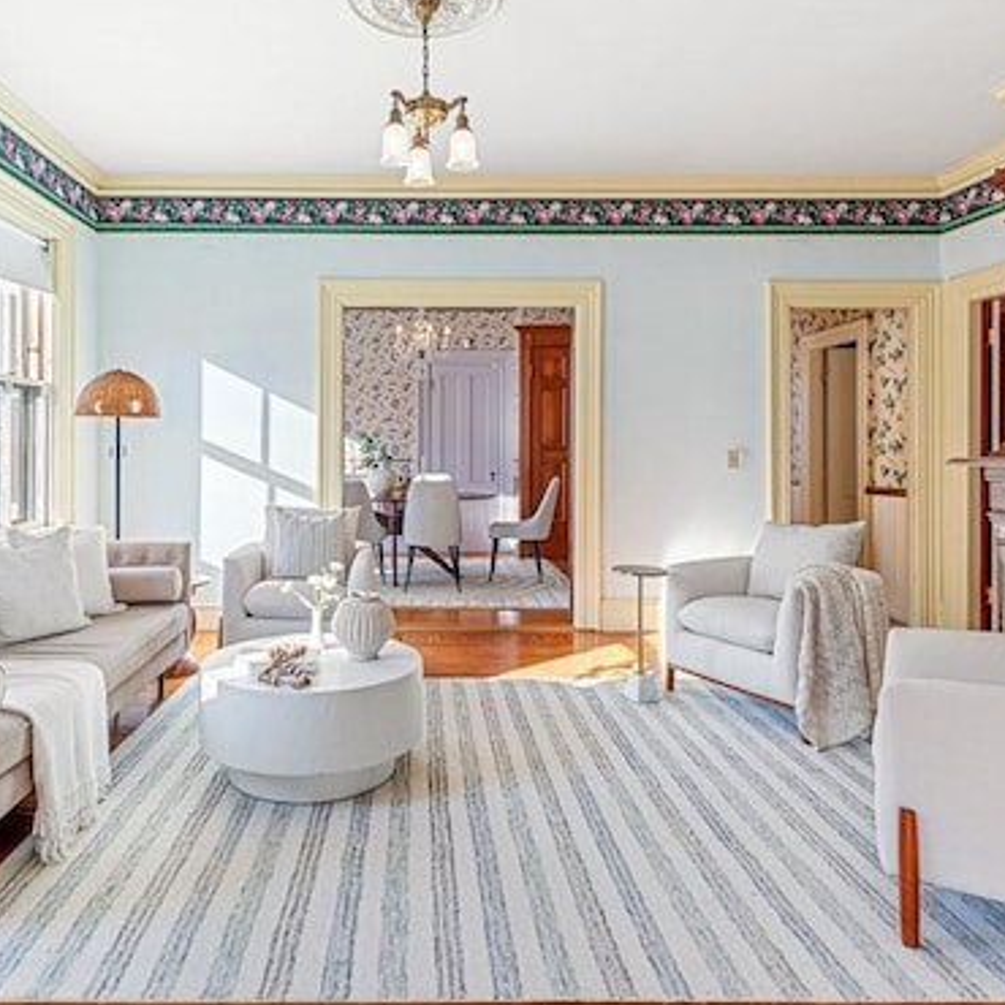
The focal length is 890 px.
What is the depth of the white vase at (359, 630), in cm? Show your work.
Edge pixels: (363, 592), (363, 660)
Actual size ≈ 24.2 cm
Apparent size = 660 - 592 = 68 px
Distance = focal length × actual size / apparent size = 890 × 24.2 / 68 = 316.7 cm
